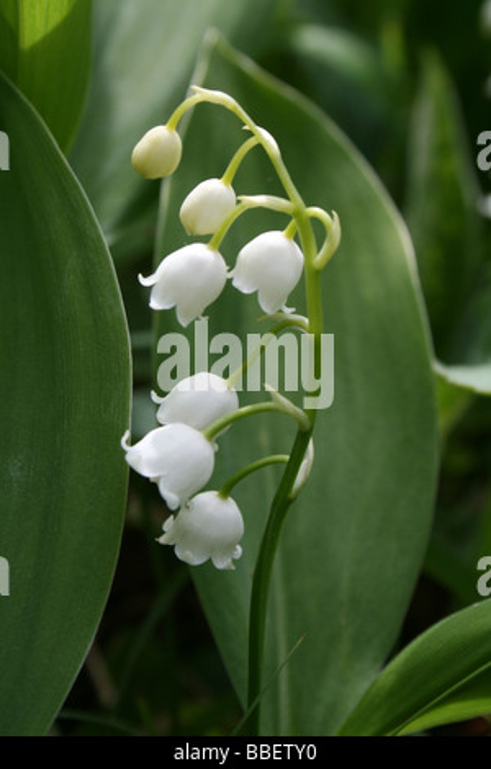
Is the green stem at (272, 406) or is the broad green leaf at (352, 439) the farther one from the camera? the broad green leaf
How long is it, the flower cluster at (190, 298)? around 4 centimeters
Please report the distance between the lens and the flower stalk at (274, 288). around 14 centimeters
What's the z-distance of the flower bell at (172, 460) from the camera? around 14 centimeters
